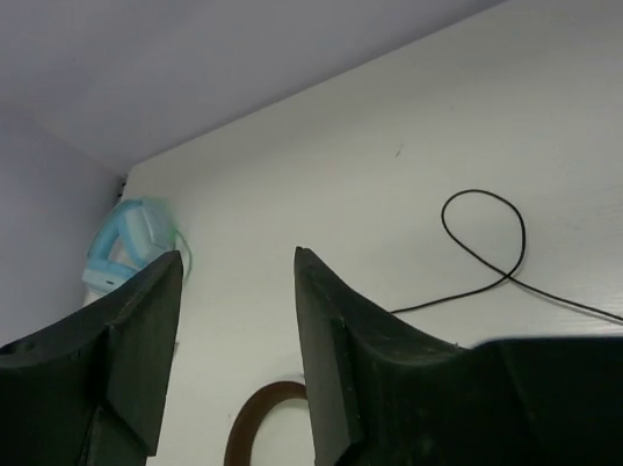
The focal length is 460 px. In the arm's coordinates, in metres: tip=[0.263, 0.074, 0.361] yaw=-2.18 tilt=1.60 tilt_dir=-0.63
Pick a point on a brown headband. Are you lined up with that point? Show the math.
Brown headband: at (247, 422)
Where the gripper would land, going straight down: (533, 456)
Gap right in the picture ≈ -0.270 m
Gap up in the picture ≈ 0.070 m
Picture right, in the arm's axes = (cos(yaw), sin(yaw)) = (cos(-2.18), sin(-2.18)) = (-0.572, -0.820)
Picture up, in the arm's axes = (-sin(yaw), cos(yaw)) = (0.820, -0.572)
Move = gap right × picture right + gap up × picture up = -0.270 × (-0.572, -0.820) + 0.070 × (0.820, -0.572) = (0.212, 0.181) m
New position = tip + move = (0.263, 0.074) + (0.212, 0.181) = (0.475, 0.255) m
Length of the move = √(0.212² + 0.181²) = 0.279 m
Lined up (within 0.02 m)? 0.279 ≥ 0.02, so no
